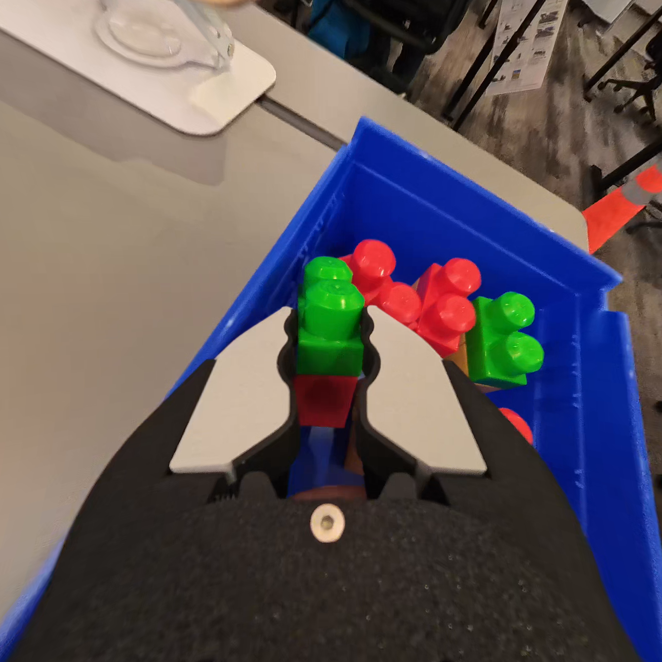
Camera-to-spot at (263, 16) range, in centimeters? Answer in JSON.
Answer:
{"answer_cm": 37}
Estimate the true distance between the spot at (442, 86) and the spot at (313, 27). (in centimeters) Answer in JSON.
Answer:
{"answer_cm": 101}
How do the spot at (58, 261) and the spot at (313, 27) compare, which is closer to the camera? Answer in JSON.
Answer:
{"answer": "spot at (58, 261)"}
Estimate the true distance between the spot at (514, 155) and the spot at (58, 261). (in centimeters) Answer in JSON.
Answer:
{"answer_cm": 255}
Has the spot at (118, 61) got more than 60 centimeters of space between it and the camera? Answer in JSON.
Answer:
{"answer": false}
